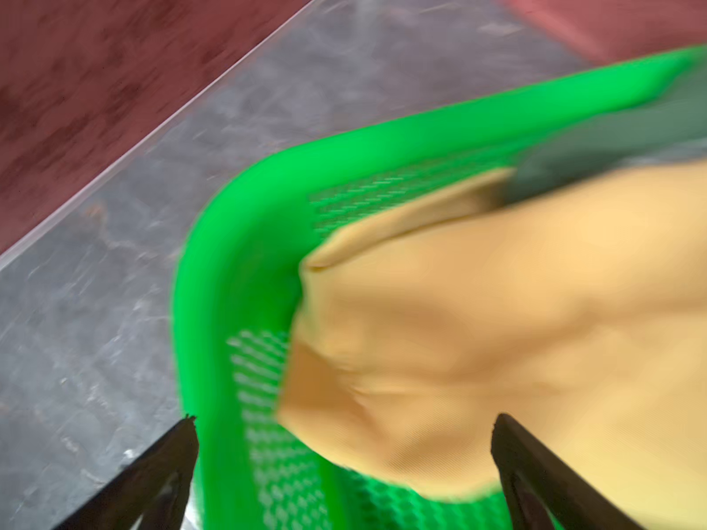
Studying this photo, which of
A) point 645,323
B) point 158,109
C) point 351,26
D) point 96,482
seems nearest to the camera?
point 645,323

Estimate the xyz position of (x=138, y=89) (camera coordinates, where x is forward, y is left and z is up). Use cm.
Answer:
(26.2, 19.5, 14.8)

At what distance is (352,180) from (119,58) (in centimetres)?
23.9

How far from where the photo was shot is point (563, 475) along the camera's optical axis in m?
0.07

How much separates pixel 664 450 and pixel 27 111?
435 millimetres

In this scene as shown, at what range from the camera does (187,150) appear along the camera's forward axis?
0.25 meters

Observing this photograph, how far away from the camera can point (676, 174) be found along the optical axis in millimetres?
159

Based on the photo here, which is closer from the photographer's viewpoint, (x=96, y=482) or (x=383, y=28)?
(x=96, y=482)

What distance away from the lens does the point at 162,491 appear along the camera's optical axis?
7.7cm

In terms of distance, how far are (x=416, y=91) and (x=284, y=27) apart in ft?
0.48

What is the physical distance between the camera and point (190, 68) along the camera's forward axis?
0.930ft

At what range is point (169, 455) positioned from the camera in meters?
0.08

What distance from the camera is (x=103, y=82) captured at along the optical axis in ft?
0.78

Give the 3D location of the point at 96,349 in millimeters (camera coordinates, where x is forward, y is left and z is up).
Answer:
(203, 180, -55)

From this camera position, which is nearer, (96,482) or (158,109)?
(96,482)

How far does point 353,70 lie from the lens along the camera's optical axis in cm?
28.4

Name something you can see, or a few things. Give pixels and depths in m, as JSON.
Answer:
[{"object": "yellow skirt", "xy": [520, 298], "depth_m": 0.162}]

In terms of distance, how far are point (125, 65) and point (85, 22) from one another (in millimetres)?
36
